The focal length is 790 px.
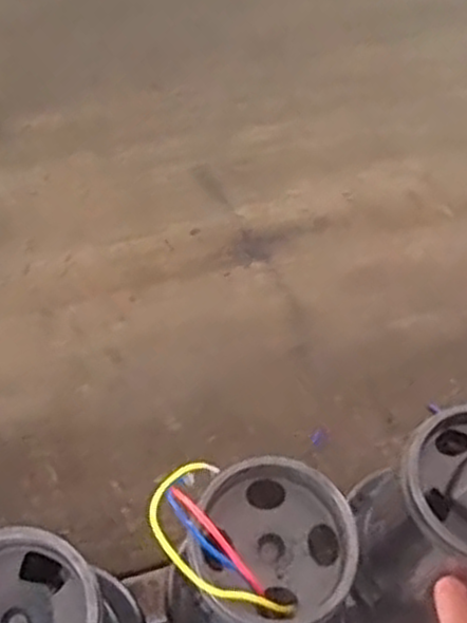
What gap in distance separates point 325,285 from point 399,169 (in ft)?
0.539

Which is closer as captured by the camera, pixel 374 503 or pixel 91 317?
pixel 374 503

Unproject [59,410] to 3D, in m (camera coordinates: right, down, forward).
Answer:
(-0.145, 0.082, 0.656)

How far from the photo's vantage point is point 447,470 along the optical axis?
0.477 m

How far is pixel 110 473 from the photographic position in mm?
634

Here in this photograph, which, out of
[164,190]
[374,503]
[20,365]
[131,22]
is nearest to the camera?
[374,503]

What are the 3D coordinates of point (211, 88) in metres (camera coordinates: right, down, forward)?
(-0.024, -0.243, 0.841)

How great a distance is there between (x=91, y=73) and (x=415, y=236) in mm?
388

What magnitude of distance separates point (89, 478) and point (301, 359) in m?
0.206

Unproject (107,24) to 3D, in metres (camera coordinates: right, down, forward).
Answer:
(-0.143, -0.325, 0.869)

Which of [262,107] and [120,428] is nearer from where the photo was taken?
[120,428]

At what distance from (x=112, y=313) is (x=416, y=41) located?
0.483 meters

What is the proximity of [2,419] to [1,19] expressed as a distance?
1.563 ft

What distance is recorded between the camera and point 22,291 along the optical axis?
2.338 feet

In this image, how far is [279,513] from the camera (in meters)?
0.454

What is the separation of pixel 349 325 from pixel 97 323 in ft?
0.736

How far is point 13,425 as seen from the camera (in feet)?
2.126

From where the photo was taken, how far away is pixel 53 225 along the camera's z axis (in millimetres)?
747

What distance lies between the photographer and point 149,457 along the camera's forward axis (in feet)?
2.104

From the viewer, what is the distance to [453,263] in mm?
746

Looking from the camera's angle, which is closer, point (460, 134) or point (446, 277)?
point (446, 277)

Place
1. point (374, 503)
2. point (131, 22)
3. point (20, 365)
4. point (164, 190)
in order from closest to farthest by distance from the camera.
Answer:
point (374, 503) < point (20, 365) < point (164, 190) < point (131, 22)

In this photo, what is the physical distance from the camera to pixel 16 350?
0.682 meters
